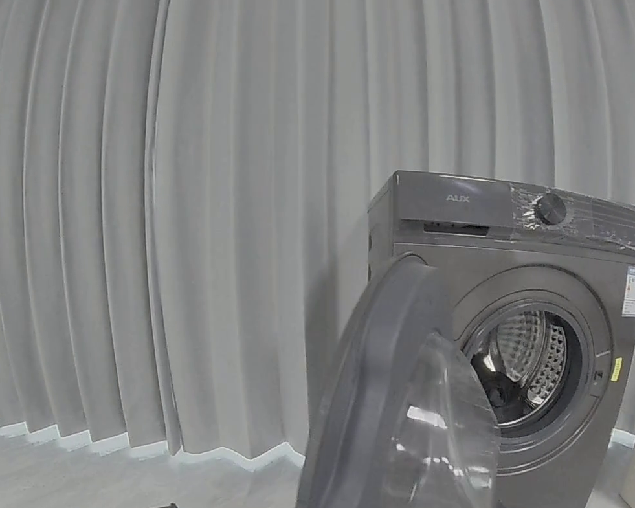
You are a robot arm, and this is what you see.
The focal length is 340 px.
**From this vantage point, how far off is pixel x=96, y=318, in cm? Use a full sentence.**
The camera sees pixel x=96, y=318 at a depth of 103.2 cm.

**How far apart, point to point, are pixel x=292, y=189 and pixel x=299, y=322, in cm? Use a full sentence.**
The actual distance between pixel x=292, y=189 and pixel x=299, y=322 is close to 38.0 cm.

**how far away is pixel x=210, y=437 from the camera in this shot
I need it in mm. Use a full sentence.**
The camera is separated from pixel x=210, y=437 by 1014 mm.

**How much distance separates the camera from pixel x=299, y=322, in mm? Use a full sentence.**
From the viewpoint of this photo, pixel x=299, y=322 is 968 mm away.

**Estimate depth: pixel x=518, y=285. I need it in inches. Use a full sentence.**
Pixel x=518, y=285 lies at roughly 22.4 in from the camera.

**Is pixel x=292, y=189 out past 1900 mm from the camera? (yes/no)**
no

